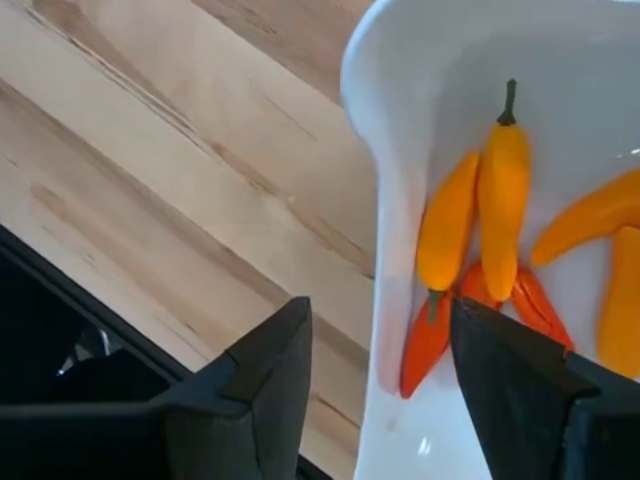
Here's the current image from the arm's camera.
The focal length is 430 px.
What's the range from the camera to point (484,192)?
14.1 cm, roughly.
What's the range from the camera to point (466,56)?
13.6 cm, roughly.
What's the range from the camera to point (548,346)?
7.5 cm, roughly.
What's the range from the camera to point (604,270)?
14.2 cm, roughly.
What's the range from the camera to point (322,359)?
21.4 cm, roughly.
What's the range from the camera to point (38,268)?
27.5 cm, roughly.
